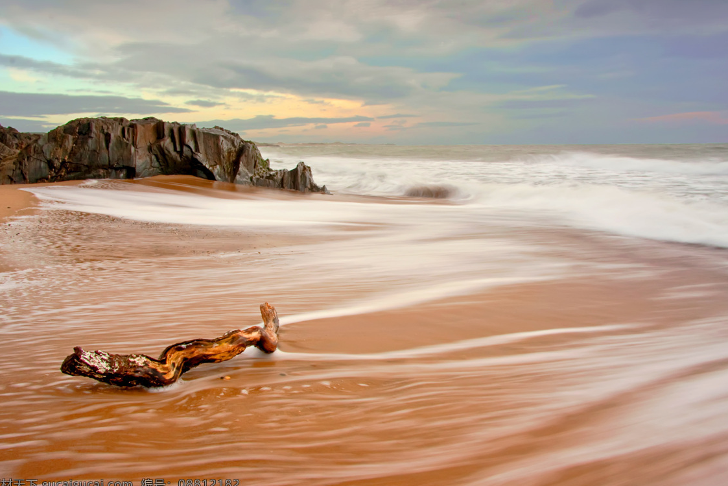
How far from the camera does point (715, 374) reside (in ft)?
8.18

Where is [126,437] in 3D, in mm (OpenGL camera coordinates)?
(-846, -690, -1818)

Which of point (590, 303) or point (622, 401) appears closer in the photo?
point (622, 401)

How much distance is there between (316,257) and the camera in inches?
223

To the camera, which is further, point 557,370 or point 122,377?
point 557,370

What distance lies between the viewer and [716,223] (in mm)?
8581

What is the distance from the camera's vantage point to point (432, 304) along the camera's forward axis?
3.72 metres

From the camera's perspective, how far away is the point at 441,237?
7518 millimetres

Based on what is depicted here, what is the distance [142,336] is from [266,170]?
13.8 metres

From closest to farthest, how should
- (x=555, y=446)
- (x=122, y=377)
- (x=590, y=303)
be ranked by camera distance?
(x=555, y=446) → (x=122, y=377) → (x=590, y=303)

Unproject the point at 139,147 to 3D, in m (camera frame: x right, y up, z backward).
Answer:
(-6.41, 2.72, -14.54)

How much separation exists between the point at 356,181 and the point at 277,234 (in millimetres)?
15308

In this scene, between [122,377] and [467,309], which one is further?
[467,309]

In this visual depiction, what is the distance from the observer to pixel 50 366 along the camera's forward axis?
2474 mm

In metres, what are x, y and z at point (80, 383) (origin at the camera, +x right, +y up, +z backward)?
(-1.25, -0.62, -2.25)

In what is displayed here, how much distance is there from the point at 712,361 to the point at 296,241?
5.02 m

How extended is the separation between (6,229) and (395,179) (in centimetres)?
1618

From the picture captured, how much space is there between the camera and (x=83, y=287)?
417cm

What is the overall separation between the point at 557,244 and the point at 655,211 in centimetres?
456

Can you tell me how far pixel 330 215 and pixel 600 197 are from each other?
7.36 meters

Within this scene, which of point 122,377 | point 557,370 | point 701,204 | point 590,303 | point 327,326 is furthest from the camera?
point 701,204

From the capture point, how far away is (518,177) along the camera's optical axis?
19461 millimetres

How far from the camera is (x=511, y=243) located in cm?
699
